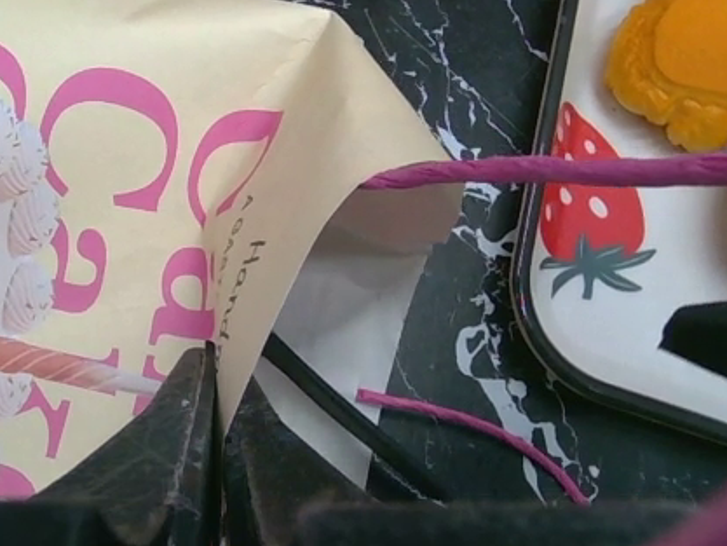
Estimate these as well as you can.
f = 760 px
depth of point (112, 475)
No need to be exact. -> Maybe 8 cm.
What depth does the camera see point (288, 156) at? No need to be exact. -> 16 cm, roughly.
How far is point (635, 323) from point (318, 323)? No need to be exact. -> Looks like 13 cm.
How far is point (108, 243) from where the picture was taken? No need to be exact. -> Roughly 17 cm.
Say the depth of point (154, 274). No need to be exact. -> About 17 cm from the camera.
How much distance separates the camera from point (635, 323)? No need to be exact. -> Depth: 33 cm.
What depth would a depth sensor at the camera report for point (318, 323)? No need to be exact. -> About 29 cm from the camera.
